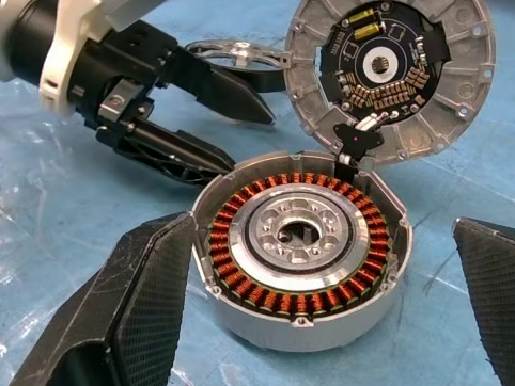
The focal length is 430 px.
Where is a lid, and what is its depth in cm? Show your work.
Location: (391, 38)
Edge pixels: (295, 108), (487, 9)
Apparent size = √((487 - 295)² + (108 - 9)²) = 216 px
Actual size ≈ 9.2 cm
Distance from the camera = focal length × actual size / apparent size = 430 × 9.2 / 216 = 18.3 cm
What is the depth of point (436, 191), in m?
0.23
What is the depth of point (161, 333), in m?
0.08
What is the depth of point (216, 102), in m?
0.27
